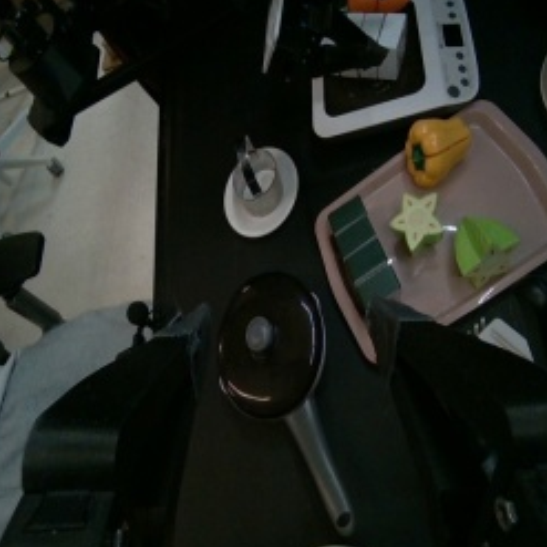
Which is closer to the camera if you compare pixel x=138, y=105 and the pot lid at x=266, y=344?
pot lid at x=266, y=344
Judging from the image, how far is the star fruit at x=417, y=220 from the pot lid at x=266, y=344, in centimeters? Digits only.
17.5
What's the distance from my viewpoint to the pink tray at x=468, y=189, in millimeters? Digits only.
367
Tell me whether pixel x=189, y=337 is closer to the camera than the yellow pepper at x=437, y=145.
yes
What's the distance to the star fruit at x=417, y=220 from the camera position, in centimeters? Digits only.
34.6
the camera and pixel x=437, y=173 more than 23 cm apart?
yes
